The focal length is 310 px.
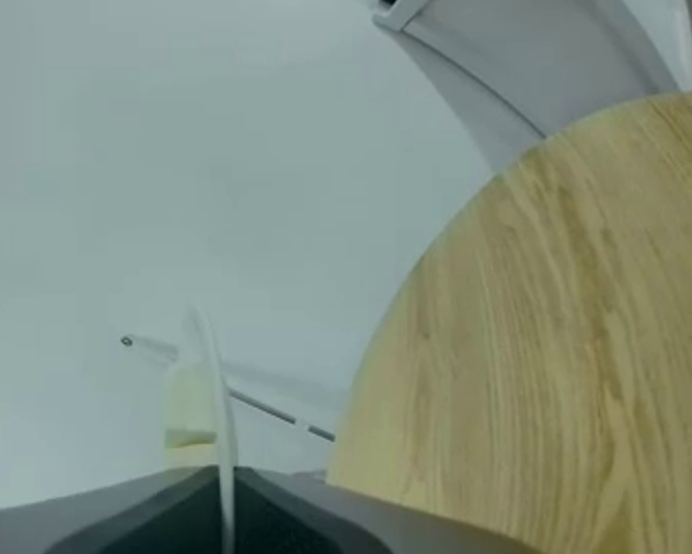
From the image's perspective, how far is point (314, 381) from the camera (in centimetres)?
85.2

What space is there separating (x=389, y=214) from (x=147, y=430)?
94.0cm

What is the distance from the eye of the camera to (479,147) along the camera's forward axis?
2.990 feet

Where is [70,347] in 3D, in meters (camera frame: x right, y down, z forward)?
(-0.752, 0.182, 0.607)

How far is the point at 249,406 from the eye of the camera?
80.1 centimetres

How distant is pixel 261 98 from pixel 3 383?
117.0cm

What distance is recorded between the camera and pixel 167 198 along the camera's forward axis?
26.16 inches

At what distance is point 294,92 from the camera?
73.0cm

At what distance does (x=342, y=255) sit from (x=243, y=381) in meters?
0.440

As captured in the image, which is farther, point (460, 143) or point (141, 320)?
point (460, 143)

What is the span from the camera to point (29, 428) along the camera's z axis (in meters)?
0.568

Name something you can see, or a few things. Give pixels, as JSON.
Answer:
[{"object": "table", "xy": [605, 396]}, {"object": "plate", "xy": [226, 445]}]

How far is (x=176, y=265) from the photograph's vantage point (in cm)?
69.1

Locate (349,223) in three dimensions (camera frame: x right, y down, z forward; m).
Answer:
(0.010, -0.139, 0.820)

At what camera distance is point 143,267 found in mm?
663

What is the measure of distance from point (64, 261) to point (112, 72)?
52.4 centimetres

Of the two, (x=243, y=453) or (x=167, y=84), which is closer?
(x=167, y=84)
